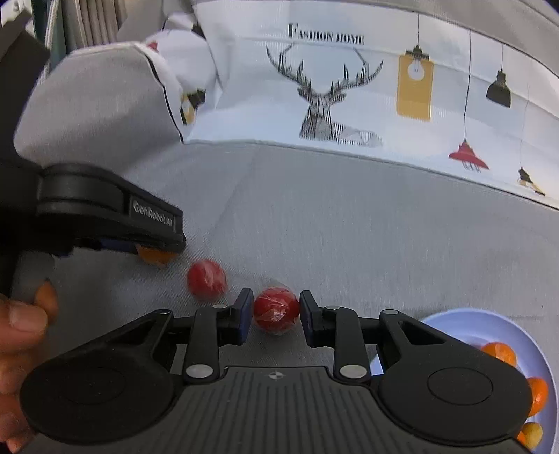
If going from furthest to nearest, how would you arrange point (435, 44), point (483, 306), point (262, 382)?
point (435, 44) > point (483, 306) > point (262, 382)

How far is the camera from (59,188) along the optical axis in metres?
0.066

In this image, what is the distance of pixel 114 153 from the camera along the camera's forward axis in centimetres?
25.3

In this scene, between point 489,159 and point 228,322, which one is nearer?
point 228,322

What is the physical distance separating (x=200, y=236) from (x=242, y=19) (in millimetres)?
380

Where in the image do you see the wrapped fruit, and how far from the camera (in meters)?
(276, 309), 0.132 meters

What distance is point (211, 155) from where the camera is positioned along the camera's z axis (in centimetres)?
33.4

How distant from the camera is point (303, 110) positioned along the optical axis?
39.2 cm

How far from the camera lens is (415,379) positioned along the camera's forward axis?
5.0cm

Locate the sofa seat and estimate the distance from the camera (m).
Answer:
(349, 227), 0.242 m

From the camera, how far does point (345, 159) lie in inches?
12.68

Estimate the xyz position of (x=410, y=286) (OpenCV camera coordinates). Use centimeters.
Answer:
(11.0, 4.3, 19.5)

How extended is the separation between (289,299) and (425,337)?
0.078 m

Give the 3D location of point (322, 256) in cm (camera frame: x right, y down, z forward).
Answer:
(3.8, 1.9, 22.0)

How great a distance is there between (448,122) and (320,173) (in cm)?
26.5

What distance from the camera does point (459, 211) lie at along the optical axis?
251 millimetres

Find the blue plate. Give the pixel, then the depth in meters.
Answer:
(451,323), 0.150 meters

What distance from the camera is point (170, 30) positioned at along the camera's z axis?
0.369 meters

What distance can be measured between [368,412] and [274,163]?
301mm

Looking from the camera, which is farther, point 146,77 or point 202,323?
point 146,77
